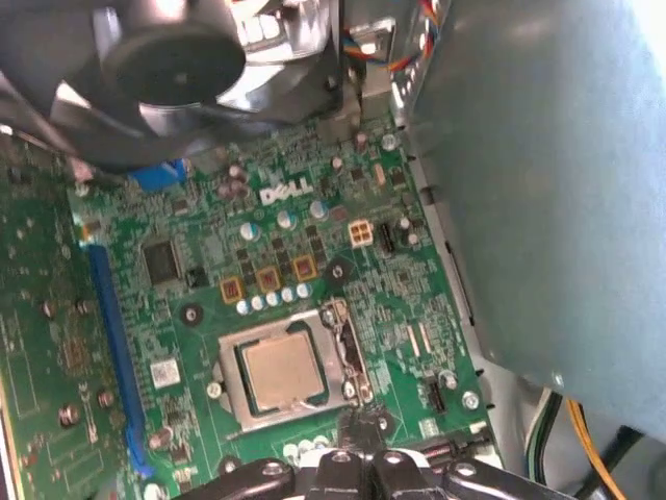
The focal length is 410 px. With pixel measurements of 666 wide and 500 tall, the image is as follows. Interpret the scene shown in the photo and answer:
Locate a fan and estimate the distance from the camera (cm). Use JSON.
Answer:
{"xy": [177, 61], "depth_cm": 10.5}

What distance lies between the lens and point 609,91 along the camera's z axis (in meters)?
0.076

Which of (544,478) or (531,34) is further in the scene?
(544,478)

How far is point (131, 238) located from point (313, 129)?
10.7 cm

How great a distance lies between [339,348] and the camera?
197 mm

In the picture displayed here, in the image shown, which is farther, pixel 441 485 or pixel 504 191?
pixel 504 191

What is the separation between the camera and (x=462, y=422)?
0.195 meters

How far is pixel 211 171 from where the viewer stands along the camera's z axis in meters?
0.205

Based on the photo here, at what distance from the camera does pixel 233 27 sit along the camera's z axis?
108mm

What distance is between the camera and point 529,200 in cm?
11.8

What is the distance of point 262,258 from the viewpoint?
204 millimetres

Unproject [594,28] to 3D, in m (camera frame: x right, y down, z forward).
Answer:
(0.049, -0.042, 0.075)

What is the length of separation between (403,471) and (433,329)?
0.339 feet

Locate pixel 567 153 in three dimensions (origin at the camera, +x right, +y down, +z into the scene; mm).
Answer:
(54, -23, 94)

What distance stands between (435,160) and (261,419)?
0.146 m

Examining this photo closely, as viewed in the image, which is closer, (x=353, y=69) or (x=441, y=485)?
(x=441, y=485)

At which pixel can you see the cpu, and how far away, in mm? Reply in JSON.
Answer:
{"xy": [278, 370], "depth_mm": 193}

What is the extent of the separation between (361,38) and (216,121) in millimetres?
72

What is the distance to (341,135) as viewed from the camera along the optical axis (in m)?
0.201
